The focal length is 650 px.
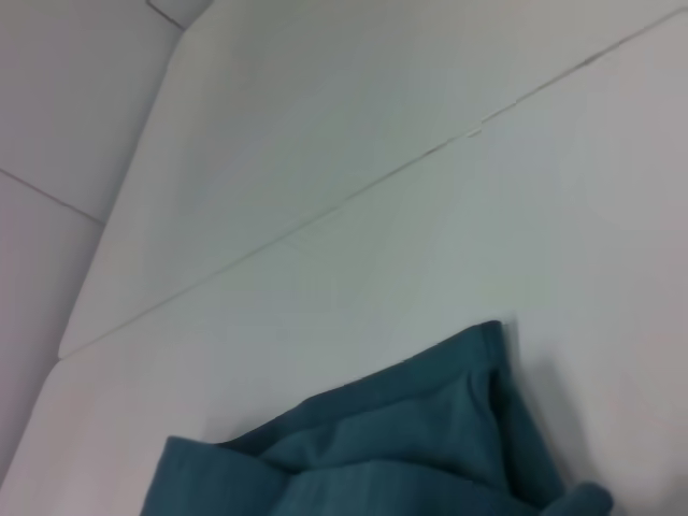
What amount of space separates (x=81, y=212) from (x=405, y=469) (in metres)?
0.780

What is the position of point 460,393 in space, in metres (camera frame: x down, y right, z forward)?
(0.056, 0.046, 0.273)

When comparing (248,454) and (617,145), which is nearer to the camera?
(617,145)

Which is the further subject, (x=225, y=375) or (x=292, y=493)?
(x=225, y=375)

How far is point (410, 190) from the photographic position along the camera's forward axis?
1.262 ft

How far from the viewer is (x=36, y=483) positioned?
0.640m

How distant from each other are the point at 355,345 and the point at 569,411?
0.455 ft

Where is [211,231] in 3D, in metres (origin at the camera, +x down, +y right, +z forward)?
(-0.026, -0.128, 0.598)

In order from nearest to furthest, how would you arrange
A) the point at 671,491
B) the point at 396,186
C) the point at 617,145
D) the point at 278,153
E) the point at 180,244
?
the point at 671,491
the point at 617,145
the point at 396,186
the point at 278,153
the point at 180,244

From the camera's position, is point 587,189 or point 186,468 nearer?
point 587,189

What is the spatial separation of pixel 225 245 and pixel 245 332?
0.122 meters

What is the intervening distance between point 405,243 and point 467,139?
0.223 feet

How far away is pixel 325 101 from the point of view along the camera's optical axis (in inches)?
21.17

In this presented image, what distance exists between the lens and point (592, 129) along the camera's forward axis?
0.298 meters

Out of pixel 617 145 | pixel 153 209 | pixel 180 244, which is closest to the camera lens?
pixel 617 145

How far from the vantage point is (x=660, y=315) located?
0.231 metres

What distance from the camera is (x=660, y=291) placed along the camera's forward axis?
235 mm

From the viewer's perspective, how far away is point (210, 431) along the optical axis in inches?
16.96

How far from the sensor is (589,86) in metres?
0.312

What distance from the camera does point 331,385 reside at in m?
0.355

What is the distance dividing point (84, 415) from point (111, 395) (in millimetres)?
52

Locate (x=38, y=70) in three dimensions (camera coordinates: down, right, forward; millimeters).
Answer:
(-264, -433, 913)

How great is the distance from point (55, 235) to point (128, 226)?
0.442 ft
